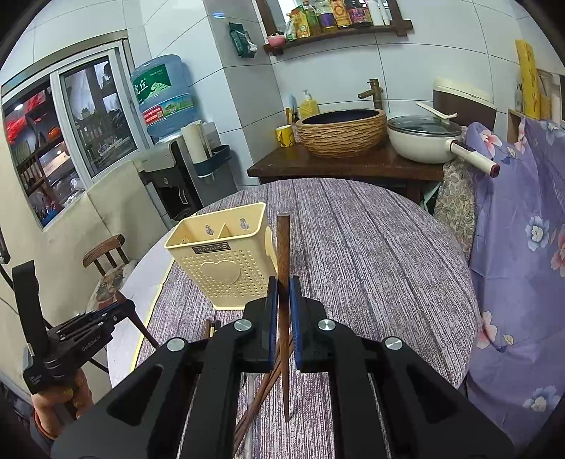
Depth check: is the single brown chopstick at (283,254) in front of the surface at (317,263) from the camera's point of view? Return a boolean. true
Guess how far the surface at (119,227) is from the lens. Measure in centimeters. about 84.0 cm
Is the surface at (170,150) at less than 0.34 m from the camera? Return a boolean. false
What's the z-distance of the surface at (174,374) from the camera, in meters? about 0.046 m
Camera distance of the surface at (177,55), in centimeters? about 66.1 cm
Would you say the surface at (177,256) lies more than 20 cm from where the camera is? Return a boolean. true
